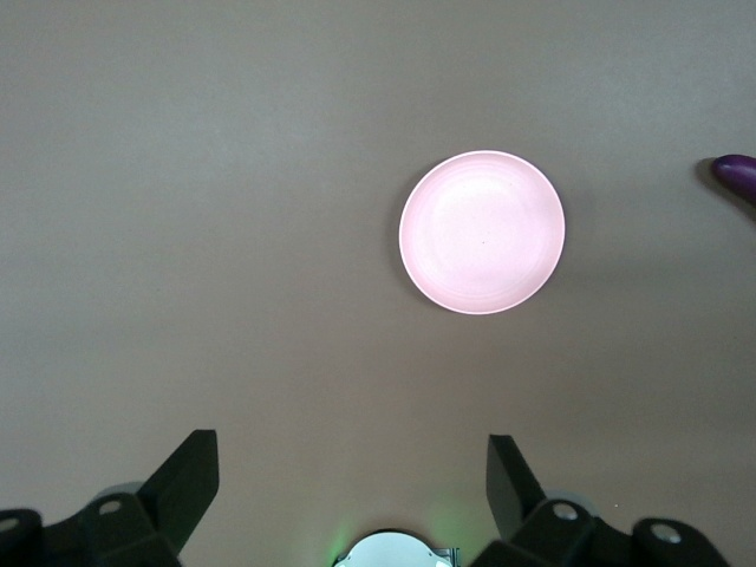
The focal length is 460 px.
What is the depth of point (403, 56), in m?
0.524
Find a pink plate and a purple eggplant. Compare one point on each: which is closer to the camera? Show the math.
Pink plate: at (481, 229), depth ≈ 56.8 cm
Purple eggplant: at (734, 170), depth ≈ 51.2 cm
Compare the depths: 51.2 < 56.8
Closer: purple eggplant
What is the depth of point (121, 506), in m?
0.105
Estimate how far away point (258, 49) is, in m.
0.528
